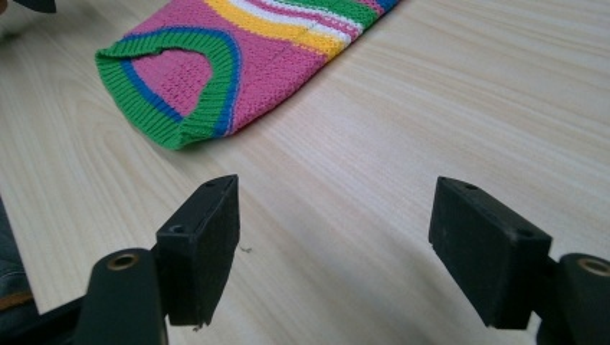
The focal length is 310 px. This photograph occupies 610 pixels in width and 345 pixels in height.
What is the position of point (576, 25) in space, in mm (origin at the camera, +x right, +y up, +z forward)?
(139, 75, 159)

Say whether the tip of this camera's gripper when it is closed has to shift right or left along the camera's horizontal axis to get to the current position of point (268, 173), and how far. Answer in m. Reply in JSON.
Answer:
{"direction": "left", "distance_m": 0.027}

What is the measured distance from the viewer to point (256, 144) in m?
0.167

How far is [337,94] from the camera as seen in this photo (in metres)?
0.173

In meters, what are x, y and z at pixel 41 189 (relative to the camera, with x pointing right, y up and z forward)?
(-0.160, -0.010, 0.188)

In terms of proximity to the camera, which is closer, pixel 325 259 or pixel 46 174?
pixel 325 259

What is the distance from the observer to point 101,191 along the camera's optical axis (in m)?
0.175

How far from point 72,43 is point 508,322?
35.9 cm

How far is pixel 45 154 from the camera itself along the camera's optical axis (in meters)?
0.204

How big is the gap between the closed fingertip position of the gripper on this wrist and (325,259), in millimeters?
33

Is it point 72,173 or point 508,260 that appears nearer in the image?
point 508,260

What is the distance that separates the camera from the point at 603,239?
0.109 meters

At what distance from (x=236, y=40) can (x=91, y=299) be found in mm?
191

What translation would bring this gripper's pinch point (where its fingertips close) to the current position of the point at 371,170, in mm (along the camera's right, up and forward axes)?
(22, 7, 31)

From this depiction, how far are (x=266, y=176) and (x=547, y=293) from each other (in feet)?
0.384

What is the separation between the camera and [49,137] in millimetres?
213

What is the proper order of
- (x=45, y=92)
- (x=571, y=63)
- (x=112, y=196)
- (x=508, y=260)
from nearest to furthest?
(x=508, y=260), (x=571, y=63), (x=112, y=196), (x=45, y=92)

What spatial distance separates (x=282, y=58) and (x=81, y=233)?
5.77 inches

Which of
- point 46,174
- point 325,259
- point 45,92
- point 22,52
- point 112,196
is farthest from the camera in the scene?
point 22,52

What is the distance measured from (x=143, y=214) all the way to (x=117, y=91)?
0.107 metres

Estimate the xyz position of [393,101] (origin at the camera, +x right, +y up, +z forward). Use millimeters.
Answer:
(46, 37, 161)

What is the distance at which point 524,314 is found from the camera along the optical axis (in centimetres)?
6.6

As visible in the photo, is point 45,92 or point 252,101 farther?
point 45,92

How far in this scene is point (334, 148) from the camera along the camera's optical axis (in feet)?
0.506

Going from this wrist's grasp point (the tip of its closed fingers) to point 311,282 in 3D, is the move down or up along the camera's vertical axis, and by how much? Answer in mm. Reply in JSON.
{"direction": "down", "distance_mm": 37}

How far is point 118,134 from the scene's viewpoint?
198 mm

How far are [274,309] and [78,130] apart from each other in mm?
185
